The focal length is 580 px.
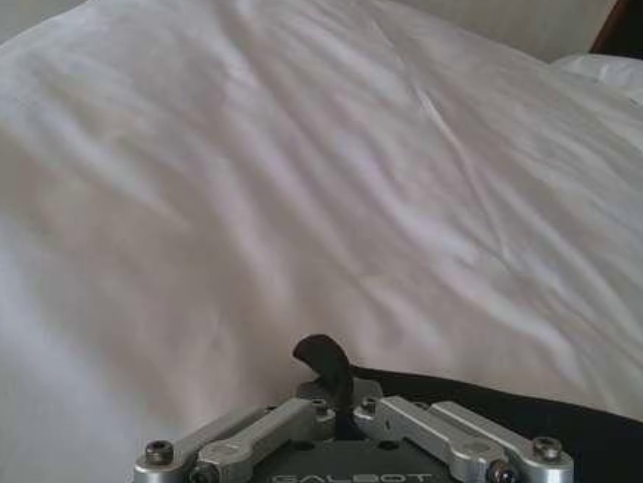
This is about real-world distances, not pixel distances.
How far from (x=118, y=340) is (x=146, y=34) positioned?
41.4cm

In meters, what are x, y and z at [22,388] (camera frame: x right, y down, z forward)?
(-0.090, 0.044, 0.170)

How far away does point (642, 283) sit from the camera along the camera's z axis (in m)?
0.429

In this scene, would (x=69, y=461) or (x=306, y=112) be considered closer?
(x=69, y=461)

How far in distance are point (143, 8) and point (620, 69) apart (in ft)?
4.003

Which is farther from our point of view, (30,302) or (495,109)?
(495,109)

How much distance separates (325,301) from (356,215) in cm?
10.5

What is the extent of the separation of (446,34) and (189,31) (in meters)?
0.689

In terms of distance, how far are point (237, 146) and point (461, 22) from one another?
330.4 cm

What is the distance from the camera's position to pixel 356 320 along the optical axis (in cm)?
27.3

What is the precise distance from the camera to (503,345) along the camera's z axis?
29.6 centimetres

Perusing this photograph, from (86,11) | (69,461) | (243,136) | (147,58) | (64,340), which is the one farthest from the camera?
(86,11)

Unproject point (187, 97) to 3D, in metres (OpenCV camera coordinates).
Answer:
(-0.097, -0.104, 0.420)

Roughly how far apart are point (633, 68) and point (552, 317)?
130.5 centimetres

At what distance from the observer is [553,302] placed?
357mm

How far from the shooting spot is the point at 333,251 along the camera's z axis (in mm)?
323

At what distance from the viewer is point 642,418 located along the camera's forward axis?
28.0 cm

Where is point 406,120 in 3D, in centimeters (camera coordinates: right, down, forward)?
(7.9, -11.3, 54.9)

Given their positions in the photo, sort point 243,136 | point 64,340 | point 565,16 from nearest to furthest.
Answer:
point 64,340
point 243,136
point 565,16

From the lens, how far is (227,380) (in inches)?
7.99

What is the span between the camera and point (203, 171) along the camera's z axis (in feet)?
1.109

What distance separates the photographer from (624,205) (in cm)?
56.6

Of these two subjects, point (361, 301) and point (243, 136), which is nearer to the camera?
point (361, 301)
